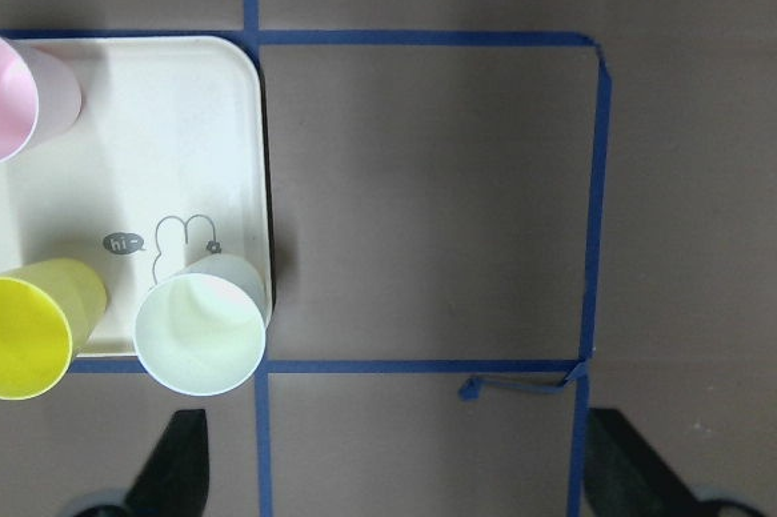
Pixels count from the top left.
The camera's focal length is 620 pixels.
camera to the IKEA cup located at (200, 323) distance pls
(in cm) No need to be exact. 45 cm
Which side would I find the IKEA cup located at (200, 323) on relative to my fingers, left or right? left
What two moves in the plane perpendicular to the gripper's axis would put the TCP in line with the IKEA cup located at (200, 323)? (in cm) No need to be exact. left by 13 cm / down by 6 cm
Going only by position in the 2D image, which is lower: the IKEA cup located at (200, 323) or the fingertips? the fingertips
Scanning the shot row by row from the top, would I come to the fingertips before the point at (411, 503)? yes
